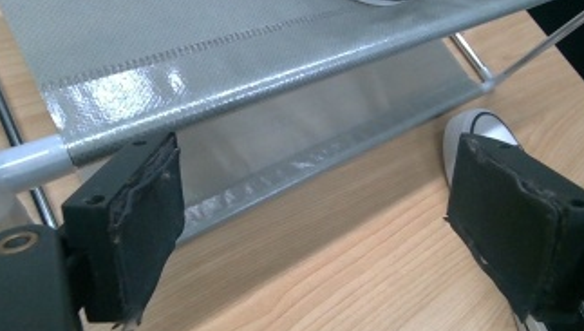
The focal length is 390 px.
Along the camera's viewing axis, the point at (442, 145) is 16.3 inches out.
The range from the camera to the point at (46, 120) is 11.8 inches.
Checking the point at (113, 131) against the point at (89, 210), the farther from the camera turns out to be the point at (113, 131).
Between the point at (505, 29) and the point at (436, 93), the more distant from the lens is the point at (505, 29).
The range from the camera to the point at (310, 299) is 12.1 inches.
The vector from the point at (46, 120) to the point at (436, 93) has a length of 15.0 inches.
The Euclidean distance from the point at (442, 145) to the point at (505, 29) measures 9.7 inches.
